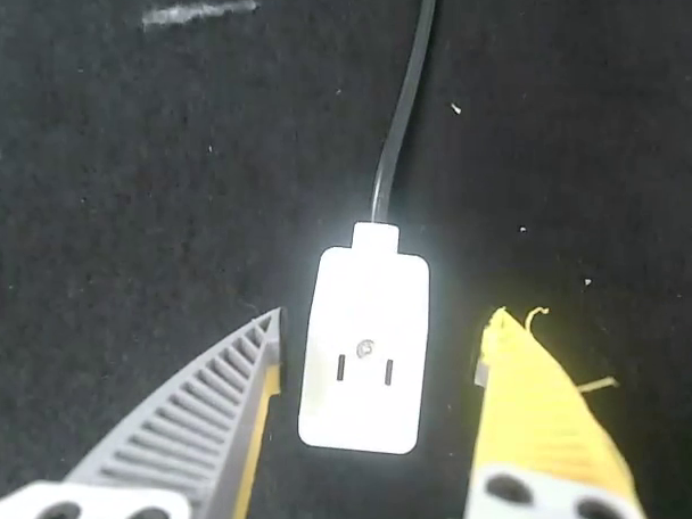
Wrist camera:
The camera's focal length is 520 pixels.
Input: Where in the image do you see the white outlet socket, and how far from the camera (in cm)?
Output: (367, 353), 12.1 cm
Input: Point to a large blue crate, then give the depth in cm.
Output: Not found.
